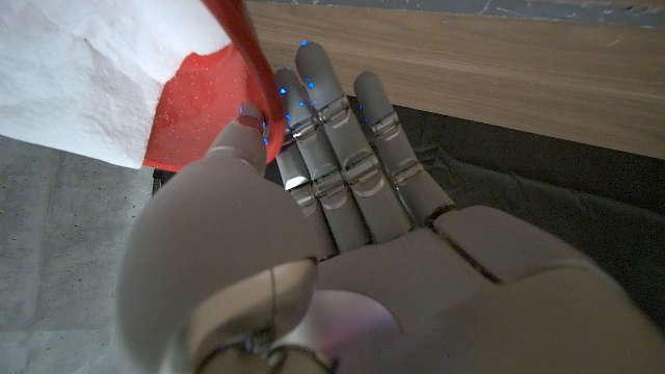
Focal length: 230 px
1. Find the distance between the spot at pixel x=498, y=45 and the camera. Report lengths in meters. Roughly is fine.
0.22
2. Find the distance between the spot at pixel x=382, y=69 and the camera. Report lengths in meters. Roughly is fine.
0.33
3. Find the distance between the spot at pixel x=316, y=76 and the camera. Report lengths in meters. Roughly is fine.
0.12
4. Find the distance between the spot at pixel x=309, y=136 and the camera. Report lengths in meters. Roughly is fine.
0.12
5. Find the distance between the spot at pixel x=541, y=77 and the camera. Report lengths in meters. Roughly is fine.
0.24
